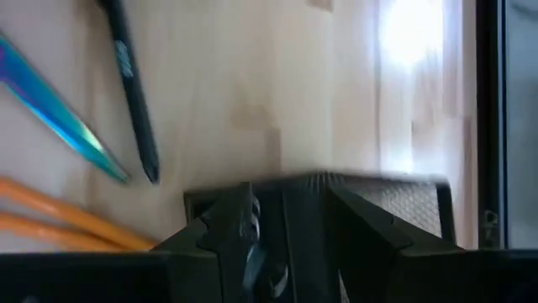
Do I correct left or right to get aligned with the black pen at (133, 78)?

left

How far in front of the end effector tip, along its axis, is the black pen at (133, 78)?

6.9 centimetres

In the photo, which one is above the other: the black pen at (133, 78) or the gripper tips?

the black pen at (133, 78)

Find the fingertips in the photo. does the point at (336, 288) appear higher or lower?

lower

